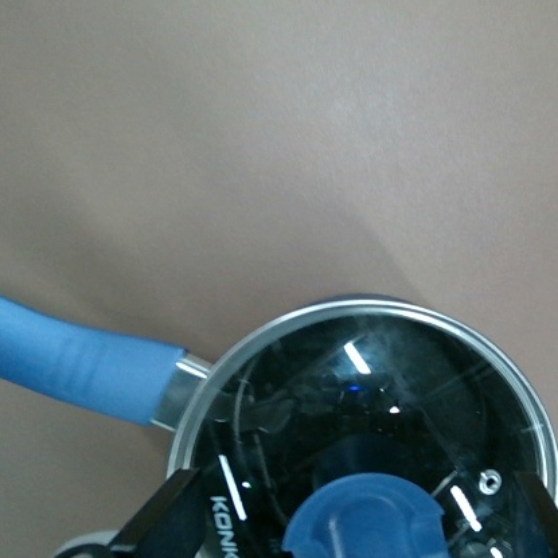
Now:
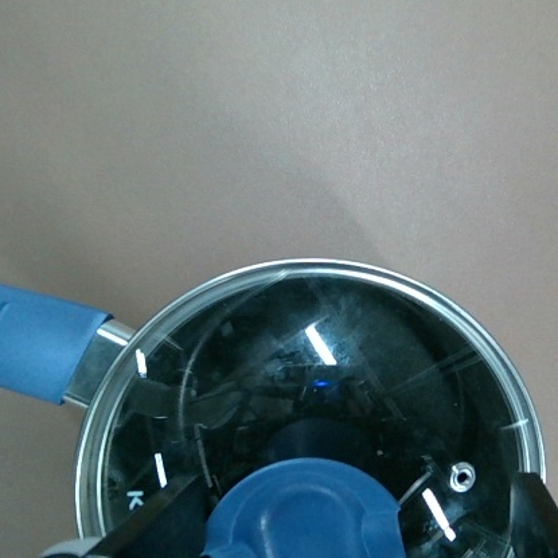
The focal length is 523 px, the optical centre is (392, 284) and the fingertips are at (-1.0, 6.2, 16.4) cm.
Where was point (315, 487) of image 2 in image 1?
[374, 495]
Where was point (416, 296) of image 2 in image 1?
[448, 329]
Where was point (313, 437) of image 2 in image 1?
[364, 450]
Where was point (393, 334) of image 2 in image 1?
[427, 359]
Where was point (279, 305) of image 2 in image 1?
[323, 329]
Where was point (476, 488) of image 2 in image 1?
[502, 491]
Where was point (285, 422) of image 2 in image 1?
[337, 436]
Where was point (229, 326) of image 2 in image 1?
[279, 346]
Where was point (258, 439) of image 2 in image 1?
[314, 447]
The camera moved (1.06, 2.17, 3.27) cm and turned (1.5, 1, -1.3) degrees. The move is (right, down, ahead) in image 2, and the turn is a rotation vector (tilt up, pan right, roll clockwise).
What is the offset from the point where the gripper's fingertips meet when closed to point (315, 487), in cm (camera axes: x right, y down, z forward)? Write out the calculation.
Same point in image 1: (374, 495)
Lens distortion: small
Corrected for the turn = (374, 495) rotated by (-1.5, -1, 1.3) degrees = (360, 511)
Shift in x = 360 − 315 = 45 px
Pixels from centre = 360 − 392 = -32 px
Depth = (focal length × move right − pixels from centre × move ahead) / shift = (523 × 1.06 − (-32) × 3.27) / 45 = (554.38 − (-104.64)) / 45 = 659.02 / 45 = 14.6 cm
Right of the camera = (x − centre x) × depth / focal length = (315 − 392) × 14.6 / 523 = -2.1 cm
Down from the camera = (y − centre y) × depth / focal length = (487 − 284) × 14.6 / 523 = 5.7 cm
Offset = (right, down, depth) − fingertips = (-2.1, 5.7, 14.6) − (-1.0, 6.2, 16.4) = (-1.1, -0.5, -1.8) cm
Between the fingers? yes
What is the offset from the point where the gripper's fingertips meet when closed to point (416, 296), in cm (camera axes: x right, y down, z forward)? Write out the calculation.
Same point in image 1: (448, 329)
Lens distortion: small
Corrected for the turn = (448, 329) rotated by (-1.5, -1, 1.3) degrees = (438, 344)
Shift in y = 344 − 296 = 48 px
Pixels from centre = 344 − 284 = 60 px
Depth = (focal length × move down − pixels from centre × move ahead) / shift = (523 × 2.17 − 60 × 3.27) / 48 = (1134.91 − 196.2) / 48 = 938.71 / 48 = 19.6 cm
Right of the camera = (x − centre x) × depth / focal length = (416 − 392) × 19.6 / 523 = 0.9 cm
Down from the camera = (y − centre y) × depth / focal length = (296 − 284) × 19.6 / 523 = 0.4 cm
Offset = (right, down, depth) − fingertips = (0.9, 0.4, 19.6) − (-1.0, 6.2, 16.4) = (1.9, -5.8, 3.2) cm
Between the fingers? no
